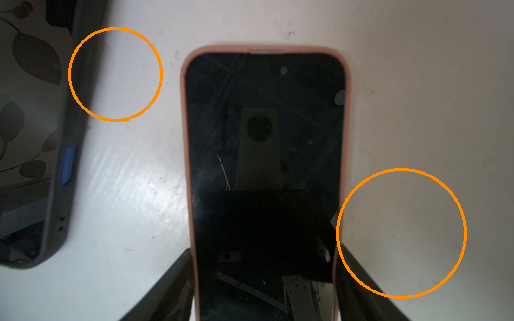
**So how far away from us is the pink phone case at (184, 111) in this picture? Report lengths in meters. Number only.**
0.085

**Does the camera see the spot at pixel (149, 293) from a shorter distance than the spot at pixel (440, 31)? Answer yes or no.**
Yes.

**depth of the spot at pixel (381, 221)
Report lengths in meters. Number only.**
0.102

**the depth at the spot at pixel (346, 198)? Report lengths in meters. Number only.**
0.099

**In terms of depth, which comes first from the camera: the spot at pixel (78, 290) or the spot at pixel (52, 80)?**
spot at pixel (52, 80)

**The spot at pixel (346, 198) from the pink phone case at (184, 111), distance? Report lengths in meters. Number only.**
0.094

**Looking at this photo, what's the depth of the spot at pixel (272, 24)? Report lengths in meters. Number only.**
0.083

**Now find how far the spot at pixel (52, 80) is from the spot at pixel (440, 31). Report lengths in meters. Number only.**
0.179

